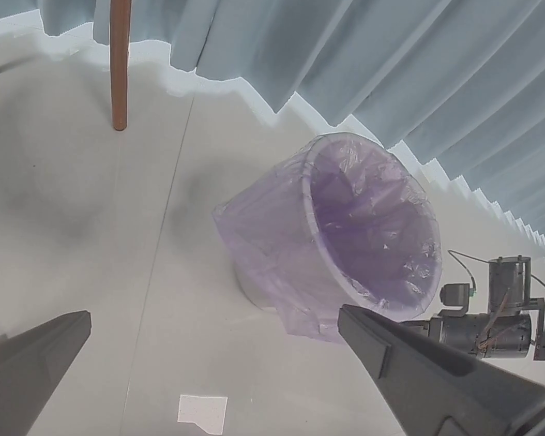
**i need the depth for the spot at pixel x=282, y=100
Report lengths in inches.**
That's 23.5 in.

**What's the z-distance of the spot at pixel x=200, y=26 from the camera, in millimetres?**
426 mm from the camera.

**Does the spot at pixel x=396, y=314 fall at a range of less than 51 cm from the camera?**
yes

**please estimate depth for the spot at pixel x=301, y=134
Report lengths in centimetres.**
That's 67.5 cm.

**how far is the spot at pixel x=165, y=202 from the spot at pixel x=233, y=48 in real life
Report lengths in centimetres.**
Straight line: 36.5 cm.

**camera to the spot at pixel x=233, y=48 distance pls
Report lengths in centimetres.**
That's 50.2 cm.

